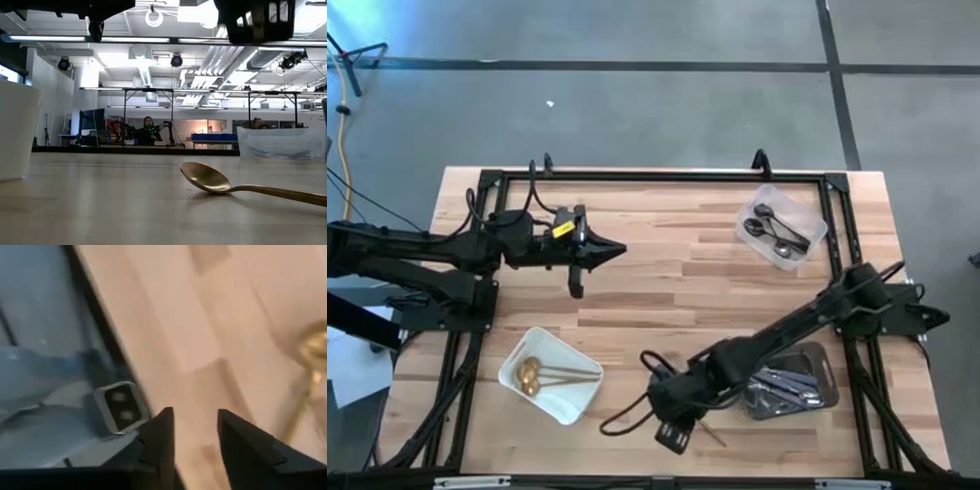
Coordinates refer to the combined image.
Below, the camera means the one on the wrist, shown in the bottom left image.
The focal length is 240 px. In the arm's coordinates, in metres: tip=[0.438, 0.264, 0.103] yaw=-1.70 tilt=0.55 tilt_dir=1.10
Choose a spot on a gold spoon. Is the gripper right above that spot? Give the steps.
Gold spoon: at (323, 355)
Spot straight below the gripper: (253, 380)
Error right in the image ≈ 0.047 m
Error up in the image ≈ 0.023 m
Image right, in the arm's axes = (cos(yaw), sin(yaw)) = (cos(-1.70), sin(-1.70)) = (-0.129, -0.992)
Image up, in the arm's axes = (-sin(yaw), cos(yaw)) = (0.992, -0.129)
Move = error right × image right + error up × image up = 0.047 × (-0.129, -0.992) + 0.023 × (0.992, -0.129) = (0.017, -0.050) m
New position = tip + move = (0.438, 0.264) + (0.017, -0.050) = (0.455, 0.214) m
Length of the move = √(0.017² + (-0.050)²) = 0.053 m
Lined up (within 0.02 m)? 0.053 ≥ 0.02, so no
